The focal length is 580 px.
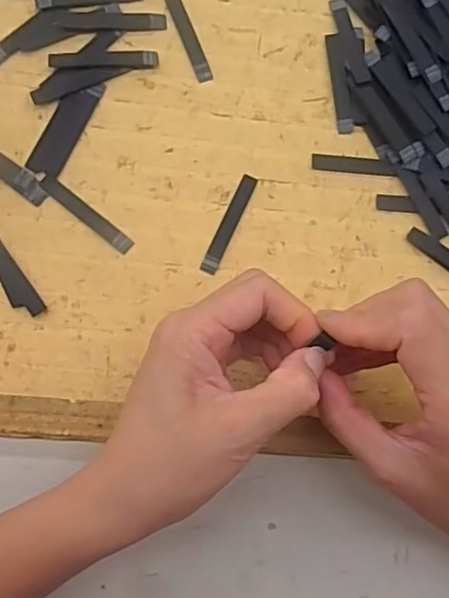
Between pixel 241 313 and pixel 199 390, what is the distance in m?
0.038

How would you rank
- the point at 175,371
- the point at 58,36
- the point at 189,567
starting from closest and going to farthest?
the point at 175,371 < the point at 189,567 < the point at 58,36

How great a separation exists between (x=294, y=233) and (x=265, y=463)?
0.428 feet

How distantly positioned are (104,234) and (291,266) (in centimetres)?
10.5

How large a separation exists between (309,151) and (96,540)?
0.233 meters

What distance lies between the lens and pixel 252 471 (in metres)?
0.321

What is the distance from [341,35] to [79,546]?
309 mm

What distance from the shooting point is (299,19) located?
1.155 ft

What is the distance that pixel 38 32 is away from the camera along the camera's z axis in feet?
1.114

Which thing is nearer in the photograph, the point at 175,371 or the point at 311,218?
the point at 175,371

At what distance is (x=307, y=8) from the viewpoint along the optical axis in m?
0.353

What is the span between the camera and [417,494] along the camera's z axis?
0.830ft

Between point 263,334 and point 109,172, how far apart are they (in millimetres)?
127

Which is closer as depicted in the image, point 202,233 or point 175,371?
point 175,371

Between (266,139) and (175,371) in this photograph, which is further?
(266,139)

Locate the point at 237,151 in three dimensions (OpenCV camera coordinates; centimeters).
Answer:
(0.8, -8.4, 33.7)

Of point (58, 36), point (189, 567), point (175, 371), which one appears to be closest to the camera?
point (175, 371)

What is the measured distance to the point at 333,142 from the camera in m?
0.341

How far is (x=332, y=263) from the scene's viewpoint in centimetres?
32.9

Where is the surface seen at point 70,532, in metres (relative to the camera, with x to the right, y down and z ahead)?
(-0.063, 0.096, 0.239)

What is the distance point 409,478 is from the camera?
0.821 ft

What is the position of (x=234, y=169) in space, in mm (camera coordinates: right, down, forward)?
(6, -74, 335)

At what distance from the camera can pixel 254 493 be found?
0.320m
